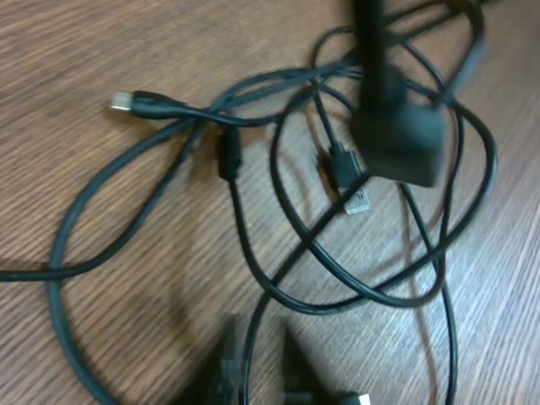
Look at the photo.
How far off is the spot at (154, 205) from whoever took this picture?
It's about 14.1 cm away.
What's the camera depth reading for the spot at (252, 149)?
Looks like 16.7 cm.
How far apart are the spot at (154, 205) and the spot at (65, 344) in real space, point to point?
Around 5.6 cm, point to point.
Who is nearer to the camera, the spot at (344, 73) or the spot at (56, 38)?
I'd say the spot at (56, 38).
Which has the larger distance to the camera, the spot at (397, 279) or the spot at (61, 172)?
The more distant is the spot at (397, 279).
How far is the spot at (65, 344) from me, looking through this camera?
I'd estimate 11.5 cm.
Distance from the spot at (61, 172) to the spot at (252, 149)?
roughly 7.8 cm
